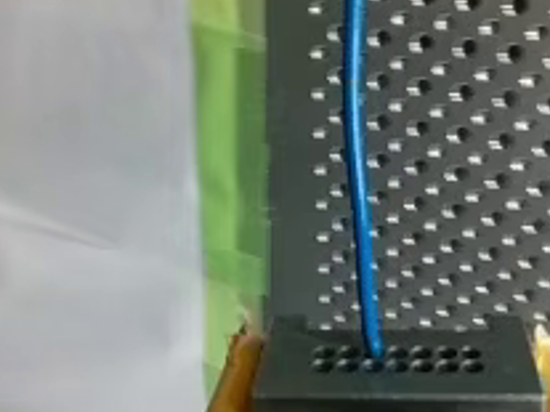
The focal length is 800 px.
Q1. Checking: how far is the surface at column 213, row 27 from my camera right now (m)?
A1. 0.400

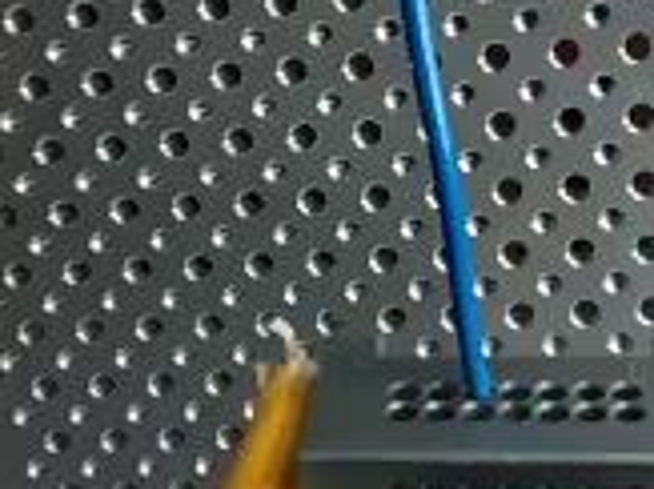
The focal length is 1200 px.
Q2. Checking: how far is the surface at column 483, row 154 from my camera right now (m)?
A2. 0.350

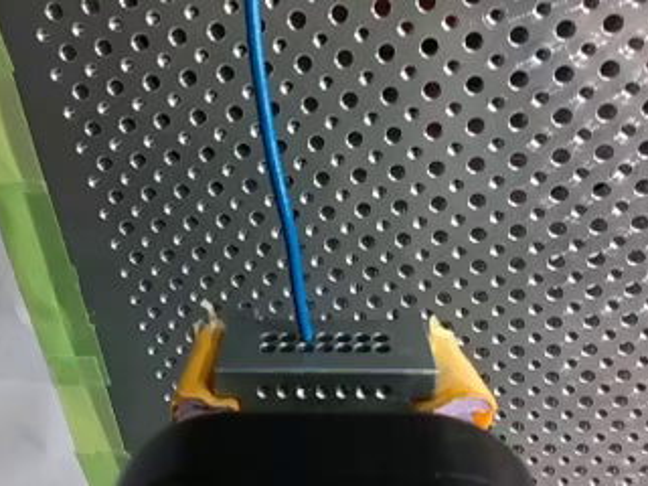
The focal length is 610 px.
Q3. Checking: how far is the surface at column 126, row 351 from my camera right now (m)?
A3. 0.405

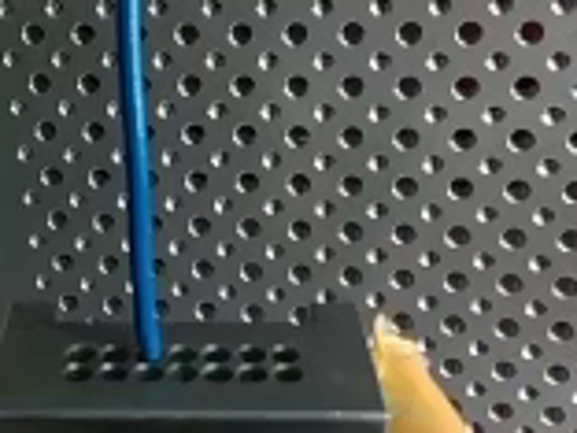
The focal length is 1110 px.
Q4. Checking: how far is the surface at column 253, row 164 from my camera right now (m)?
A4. 0.430

